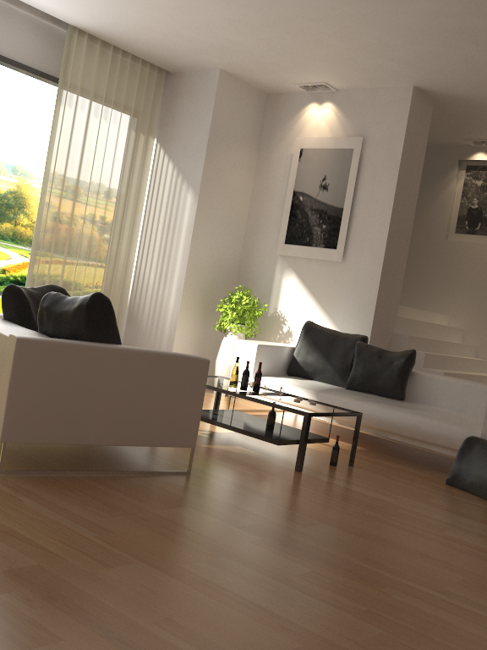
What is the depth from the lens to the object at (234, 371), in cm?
613.2
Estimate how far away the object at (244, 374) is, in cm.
606.9
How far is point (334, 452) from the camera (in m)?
5.772
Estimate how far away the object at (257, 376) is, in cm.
611.1
